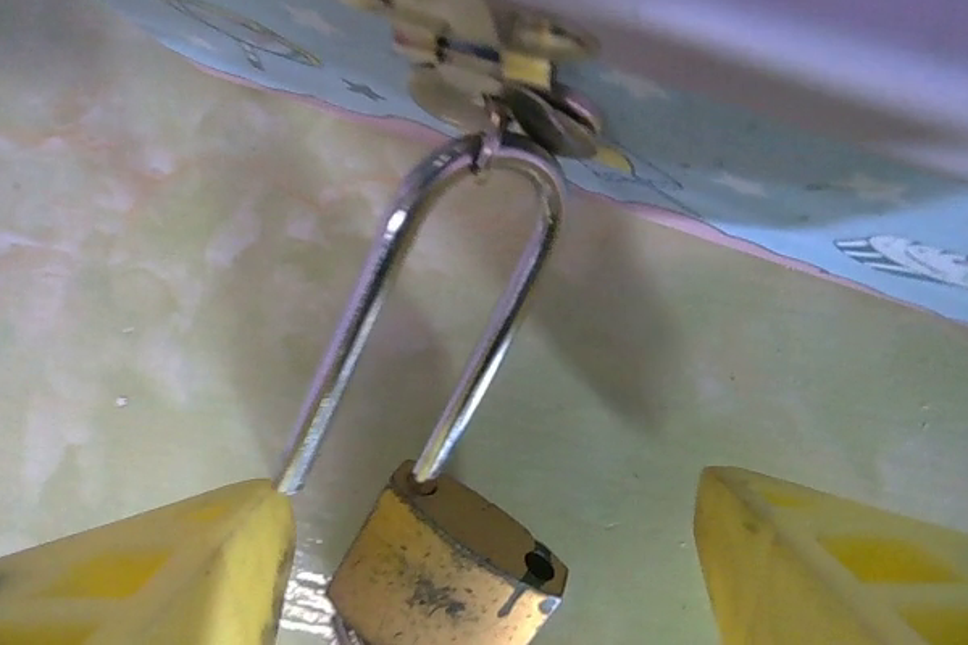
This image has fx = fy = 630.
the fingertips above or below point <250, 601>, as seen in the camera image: above
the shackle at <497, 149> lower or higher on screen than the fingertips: higher
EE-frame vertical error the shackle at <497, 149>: 54mm up
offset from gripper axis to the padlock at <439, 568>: 8mm to the left; 6mm down
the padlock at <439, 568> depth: 89mm
